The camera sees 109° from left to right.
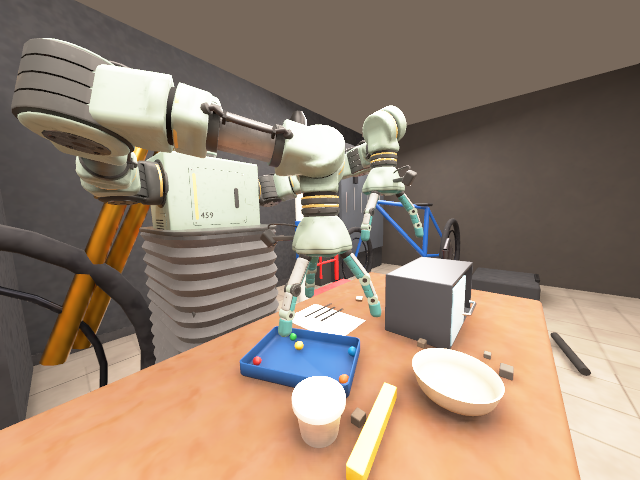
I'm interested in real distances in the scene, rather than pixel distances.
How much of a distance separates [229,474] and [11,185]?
8.121 feet

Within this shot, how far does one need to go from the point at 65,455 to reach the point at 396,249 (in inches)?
180.65

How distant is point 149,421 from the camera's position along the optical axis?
323 millimetres

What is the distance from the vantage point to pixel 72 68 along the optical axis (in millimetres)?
220

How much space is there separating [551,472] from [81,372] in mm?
2430

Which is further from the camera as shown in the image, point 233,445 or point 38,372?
point 38,372

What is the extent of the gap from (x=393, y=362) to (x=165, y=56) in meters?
3.081

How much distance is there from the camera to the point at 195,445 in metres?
0.288

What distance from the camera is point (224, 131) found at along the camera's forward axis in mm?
272

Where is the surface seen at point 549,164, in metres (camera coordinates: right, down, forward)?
(3.018, -0.993, 2.998)

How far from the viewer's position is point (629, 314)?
2258 millimetres

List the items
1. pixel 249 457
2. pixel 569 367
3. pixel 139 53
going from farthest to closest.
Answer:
1. pixel 139 53
2. pixel 569 367
3. pixel 249 457

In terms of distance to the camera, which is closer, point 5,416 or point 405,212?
point 5,416

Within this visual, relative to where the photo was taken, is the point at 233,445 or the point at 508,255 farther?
the point at 508,255

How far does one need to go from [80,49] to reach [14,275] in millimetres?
2239

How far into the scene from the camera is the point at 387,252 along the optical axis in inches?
181.99

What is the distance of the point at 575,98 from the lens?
279.5 cm

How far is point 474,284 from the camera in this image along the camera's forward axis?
2838 millimetres

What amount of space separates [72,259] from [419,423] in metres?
1.014

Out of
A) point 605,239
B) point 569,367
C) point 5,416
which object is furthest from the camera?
point 605,239

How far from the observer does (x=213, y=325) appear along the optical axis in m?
0.589

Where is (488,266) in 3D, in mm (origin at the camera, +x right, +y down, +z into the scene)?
(2619, 412, 3544)

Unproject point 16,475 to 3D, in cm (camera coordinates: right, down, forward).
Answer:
(-34.4, 26.7, 25.9)
